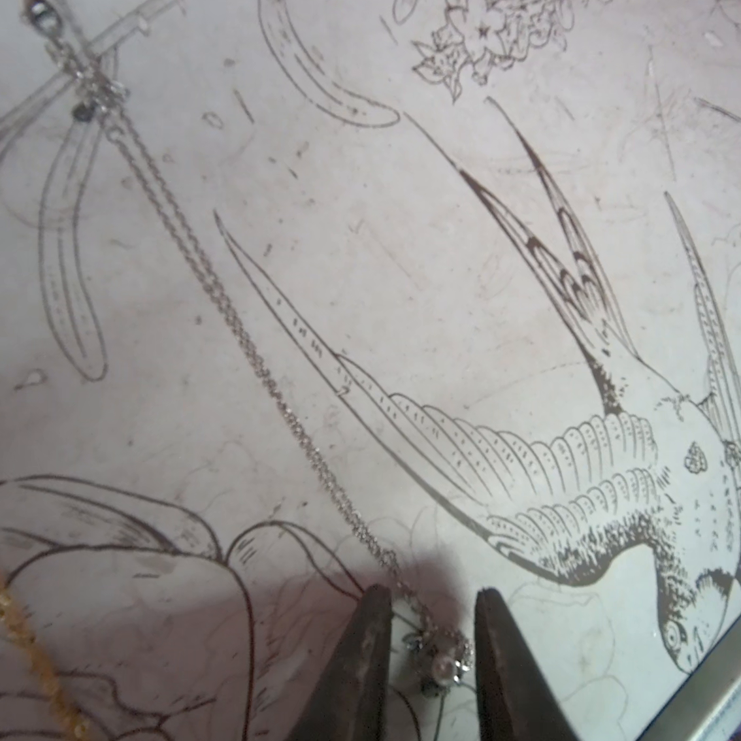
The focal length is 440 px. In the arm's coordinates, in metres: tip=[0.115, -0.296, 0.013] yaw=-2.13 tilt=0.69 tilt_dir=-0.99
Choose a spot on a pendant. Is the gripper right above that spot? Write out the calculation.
Pendant: pixel (443, 662)
Going straight down, the gripper lands at: (426, 600)
Error right in the image ≈ 0.004 m
Error up in the image ≈ -0.013 m
Image right, in the arm's axes = (cos(yaw), sin(yaw)) = (cos(-2.13), sin(-2.13)) = (-0.531, -0.848)
Image up, in the arm's axes = (-sin(yaw), cos(yaw)) = (0.848, -0.531)
Move = error right * image right + error up * image up = 0.004 * (-0.531, -0.848) + (-0.013) * (0.848, -0.531) = (-0.013, 0.004) m
New position = tip + move = (0.115, -0.296) + (-0.013, 0.004) = (0.102, -0.292) m
Distance to move = sqrt((-0.013)^2 + 0.004^2) = 0.014 m
Lined up (within 0.02 m)? 0.014 < 0.02, so yes
